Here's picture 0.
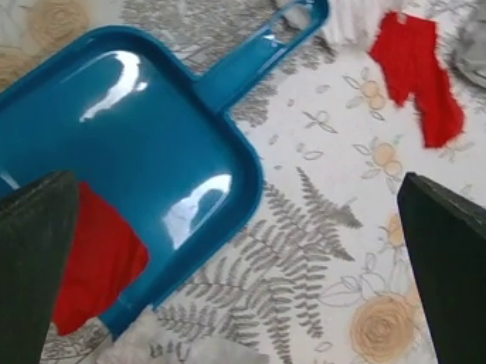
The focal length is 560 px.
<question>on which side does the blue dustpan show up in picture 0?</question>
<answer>left</answer>
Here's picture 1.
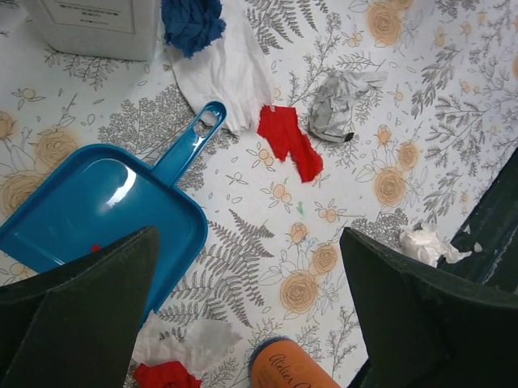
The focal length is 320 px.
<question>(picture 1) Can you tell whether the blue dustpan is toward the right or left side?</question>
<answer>left</answer>
